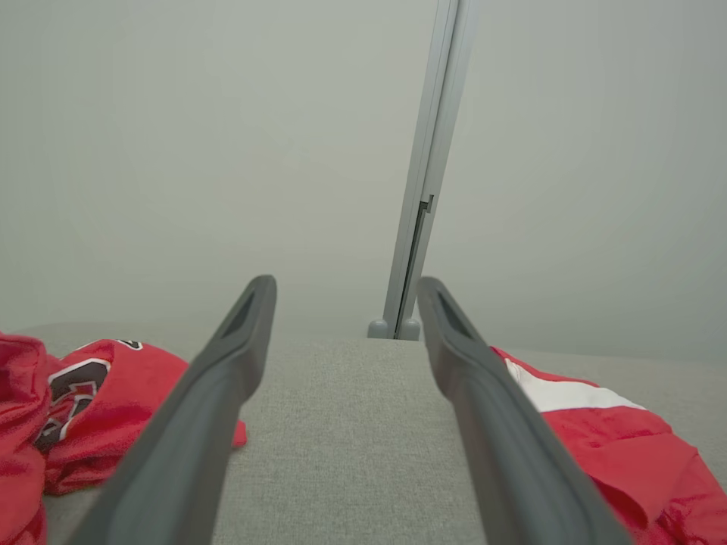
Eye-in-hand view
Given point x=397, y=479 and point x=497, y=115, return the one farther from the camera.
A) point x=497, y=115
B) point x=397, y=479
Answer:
A
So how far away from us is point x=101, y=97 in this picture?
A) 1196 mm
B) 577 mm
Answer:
B
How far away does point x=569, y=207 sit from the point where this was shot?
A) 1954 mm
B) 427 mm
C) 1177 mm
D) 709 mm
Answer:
D
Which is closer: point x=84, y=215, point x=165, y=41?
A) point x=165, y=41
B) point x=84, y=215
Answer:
A
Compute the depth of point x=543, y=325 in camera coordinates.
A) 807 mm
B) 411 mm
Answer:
A
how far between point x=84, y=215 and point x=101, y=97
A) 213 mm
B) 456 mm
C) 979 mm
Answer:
A
